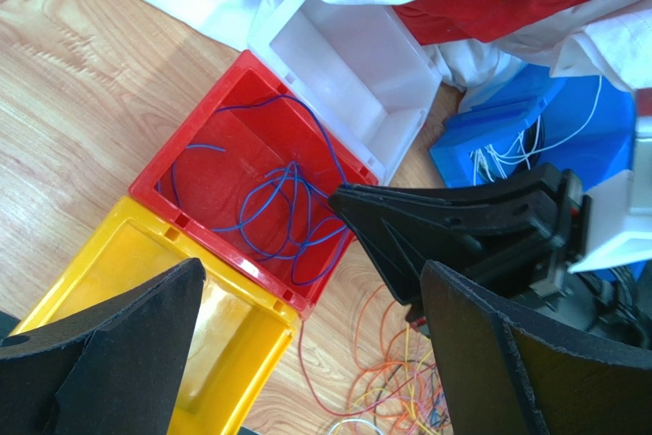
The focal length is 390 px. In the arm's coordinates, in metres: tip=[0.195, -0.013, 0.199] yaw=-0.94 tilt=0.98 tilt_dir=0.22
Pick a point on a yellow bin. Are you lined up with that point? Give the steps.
Yellow bin: at (135, 246)
Spot straight below the gripper: (220, 248)
Offset right in the picture ≈ -0.041 m
Offset up in the picture ≈ -0.004 m
Picture right, in the arm's axes = (cos(yaw), sin(yaw)) = (cos(-0.94), sin(-0.94)) = (0.590, -0.808)
Picture up, in the arm's axes = (-sin(yaw), cos(yaw)) = (0.808, 0.590)
Move = offset right × picture right + offset up × picture up = -0.041 × (0.590, -0.808) + (-0.004) × (0.808, 0.590) = (-0.027, 0.031) m
Goal = tip + move = (0.195, -0.013) + (-0.027, 0.031) = (0.168, 0.018) m
Length of the move = √((-0.027)² + 0.031²) = 0.041 m
Lined up (within 0.02 m)? 0.041 ≥ 0.02, so no
